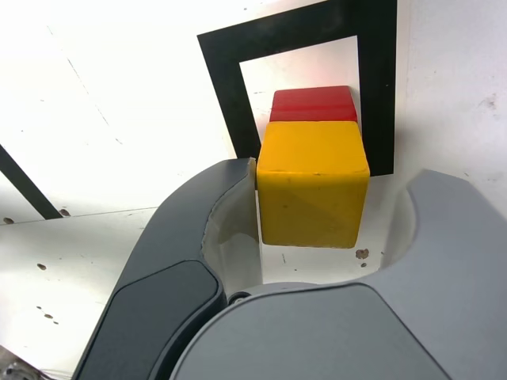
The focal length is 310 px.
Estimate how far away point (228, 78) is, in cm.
17.3
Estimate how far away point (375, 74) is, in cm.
16.1
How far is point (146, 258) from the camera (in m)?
0.078
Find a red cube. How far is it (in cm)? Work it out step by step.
Position in the image: (312, 104)
Opposite edges: (272, 103), (353, 103)
Apparent size = 353 − 272 = 81 px
True size ≈ 4.0 cm
Depth = focal length × true size / apparent size = 310 × 4.0 / 81 = 15.3 cm
